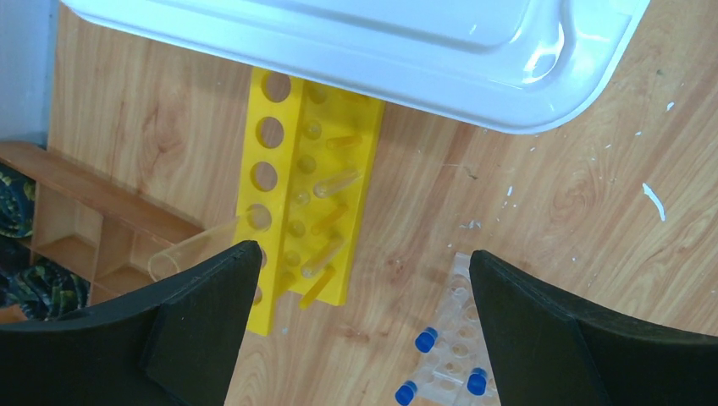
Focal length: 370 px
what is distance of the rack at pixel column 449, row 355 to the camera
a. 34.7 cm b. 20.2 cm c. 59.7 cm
a
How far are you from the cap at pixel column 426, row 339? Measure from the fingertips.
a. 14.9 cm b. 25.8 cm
a
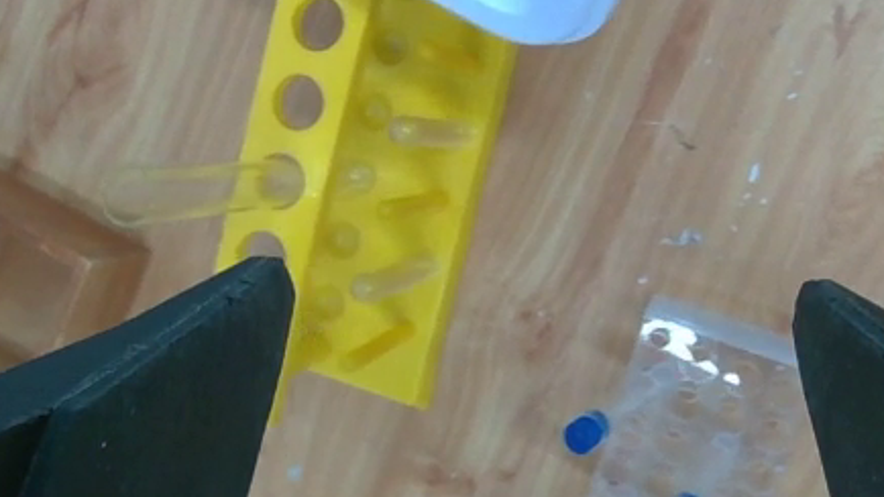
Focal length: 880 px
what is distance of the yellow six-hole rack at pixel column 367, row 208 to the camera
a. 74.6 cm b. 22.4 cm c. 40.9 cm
c
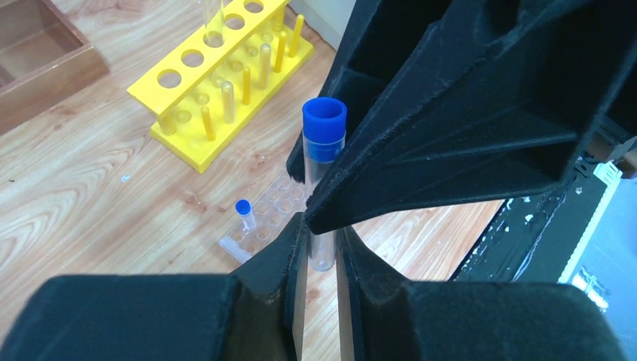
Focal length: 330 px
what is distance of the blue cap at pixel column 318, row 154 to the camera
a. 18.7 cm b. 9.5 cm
b
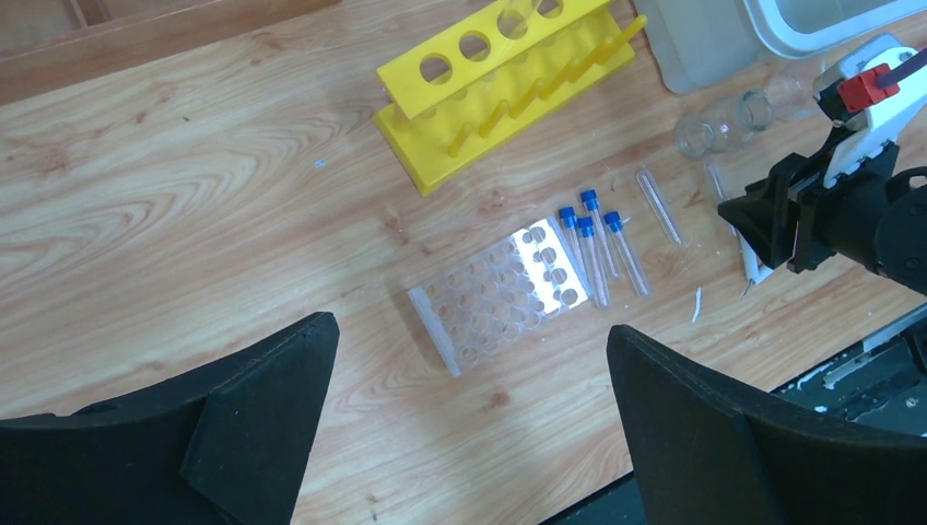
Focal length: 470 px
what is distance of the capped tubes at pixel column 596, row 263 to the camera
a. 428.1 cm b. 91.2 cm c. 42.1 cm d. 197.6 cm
c
